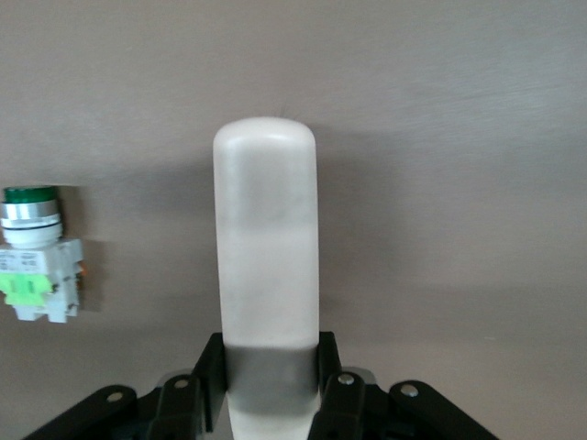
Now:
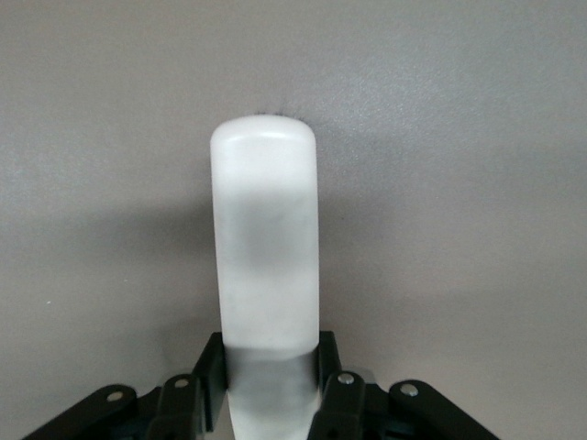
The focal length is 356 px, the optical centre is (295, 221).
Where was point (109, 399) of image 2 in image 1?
on the gripper
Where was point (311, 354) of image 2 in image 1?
moved
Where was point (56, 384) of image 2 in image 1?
[489, 412]
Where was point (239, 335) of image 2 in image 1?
moved
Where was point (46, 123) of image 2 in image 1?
[561, 178]
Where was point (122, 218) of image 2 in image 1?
out of view
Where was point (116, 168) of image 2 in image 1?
out of view
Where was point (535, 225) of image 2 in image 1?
out of view
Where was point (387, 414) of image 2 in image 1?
on the gripper
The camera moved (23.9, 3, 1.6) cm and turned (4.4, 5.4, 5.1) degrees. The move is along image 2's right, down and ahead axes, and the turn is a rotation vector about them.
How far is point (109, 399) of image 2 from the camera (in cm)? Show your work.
Match in image 1: it moves with the camera, so can't triangulate
Depth by eye: about 10.5 cm
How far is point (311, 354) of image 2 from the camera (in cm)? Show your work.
Match in image 1: it moved, so can't triangulate
Depth by eye: about 14.5 cm
